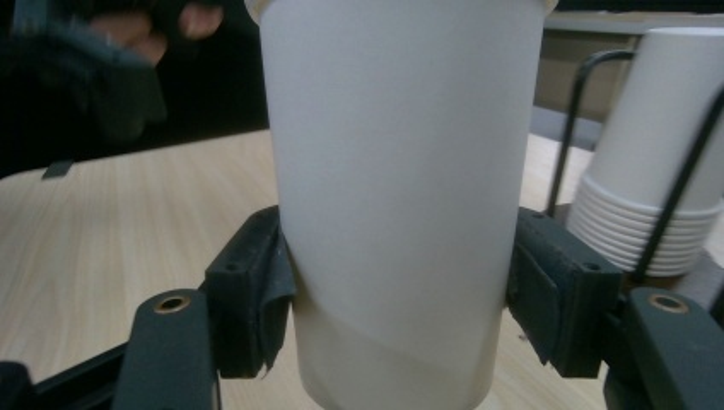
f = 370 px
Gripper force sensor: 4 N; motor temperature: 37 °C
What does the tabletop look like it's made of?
Light wood or wood laminate
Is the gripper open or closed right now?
It is partly open, with its jaws closed around a white cup.
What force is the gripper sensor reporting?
The gripper force sensor is reporting 4 N.
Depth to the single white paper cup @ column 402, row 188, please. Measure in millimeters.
It's roughly 63 millimetres from the lens.
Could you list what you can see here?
I can see a white paper cup between black gripper jaws, a stack of white cups by a black wire frame, a light wooden table, and part of a hand in the dark background.
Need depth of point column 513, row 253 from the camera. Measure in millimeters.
It's roughly 85 millimetres from the lens.
